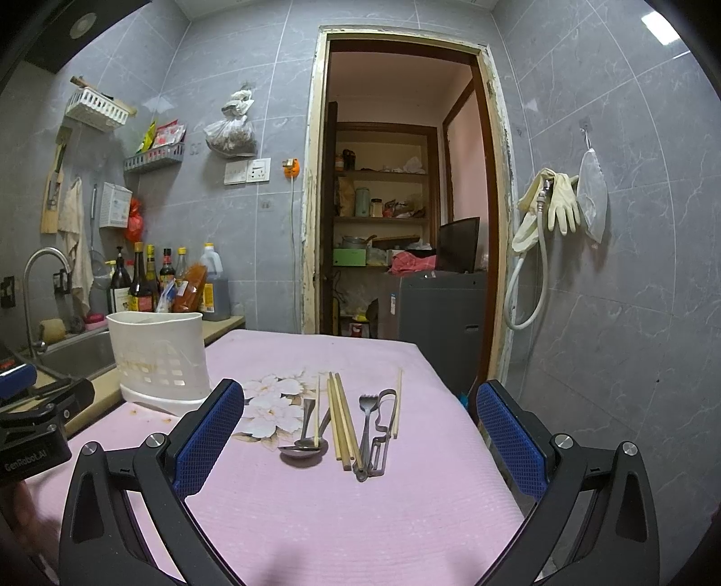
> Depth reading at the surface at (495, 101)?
807 mm
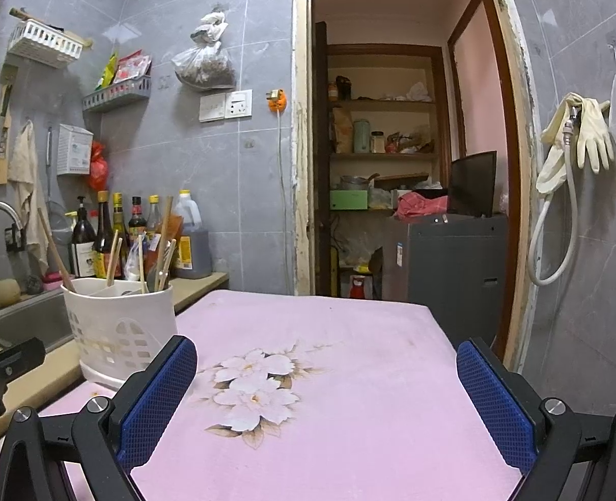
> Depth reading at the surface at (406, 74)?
1964 mm
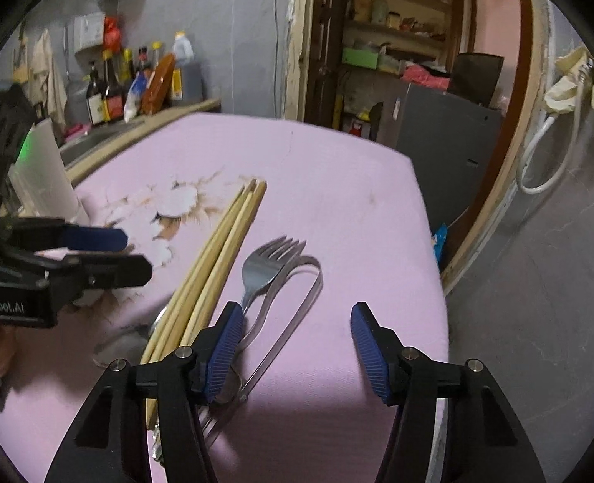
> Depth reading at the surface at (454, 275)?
802 mm
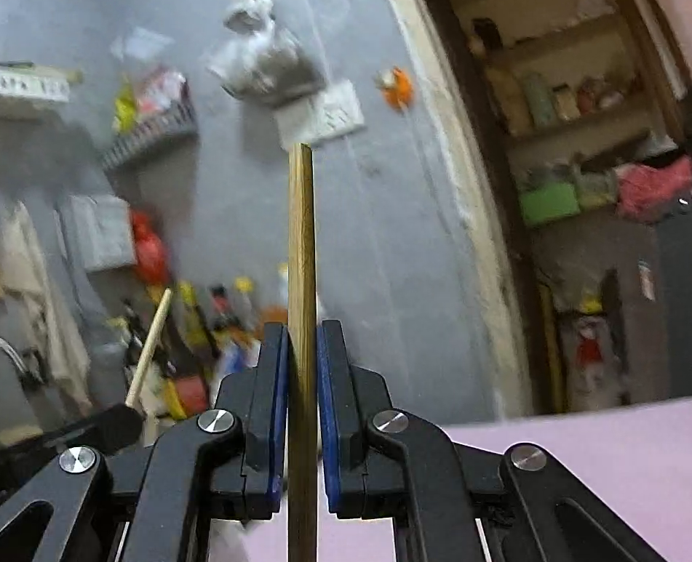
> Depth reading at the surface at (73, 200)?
849 mm
